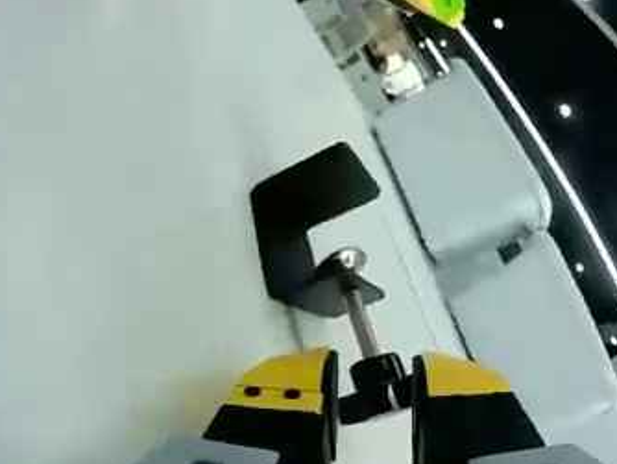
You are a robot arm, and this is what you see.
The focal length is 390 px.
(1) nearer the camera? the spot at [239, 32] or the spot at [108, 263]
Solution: spot at [108, 263]
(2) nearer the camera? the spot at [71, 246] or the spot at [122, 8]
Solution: spot at [71, 246]
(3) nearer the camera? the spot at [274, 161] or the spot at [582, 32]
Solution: spot at [274, 161]
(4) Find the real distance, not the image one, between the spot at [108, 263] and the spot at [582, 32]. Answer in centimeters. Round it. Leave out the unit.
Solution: 413
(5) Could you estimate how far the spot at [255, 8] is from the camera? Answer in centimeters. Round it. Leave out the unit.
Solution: 33
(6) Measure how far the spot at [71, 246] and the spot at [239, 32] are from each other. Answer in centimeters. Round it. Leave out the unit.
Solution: 23
